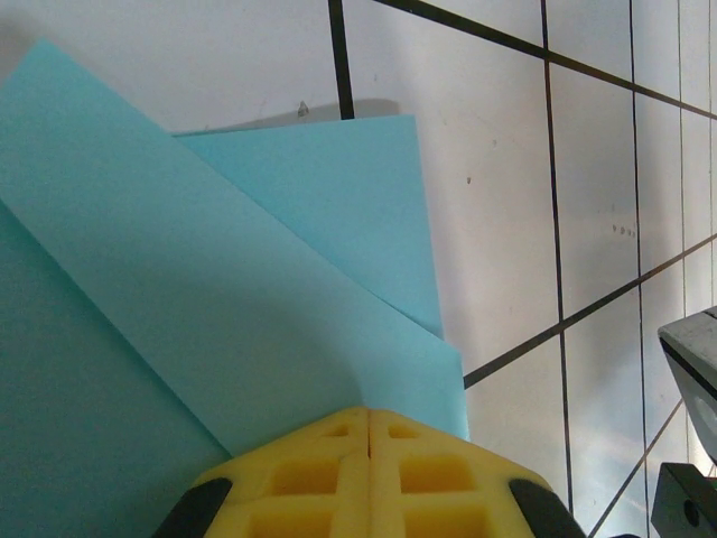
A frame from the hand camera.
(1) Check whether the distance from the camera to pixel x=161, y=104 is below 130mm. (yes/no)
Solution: yes
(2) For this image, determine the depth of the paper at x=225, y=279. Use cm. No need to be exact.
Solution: 7cm
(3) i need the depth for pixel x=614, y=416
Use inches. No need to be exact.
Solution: 8in
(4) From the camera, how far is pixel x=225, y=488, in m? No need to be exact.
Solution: 0.06m
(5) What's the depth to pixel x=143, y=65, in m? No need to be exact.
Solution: 0.07m
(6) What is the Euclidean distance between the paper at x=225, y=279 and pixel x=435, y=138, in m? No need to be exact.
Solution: 0.07m
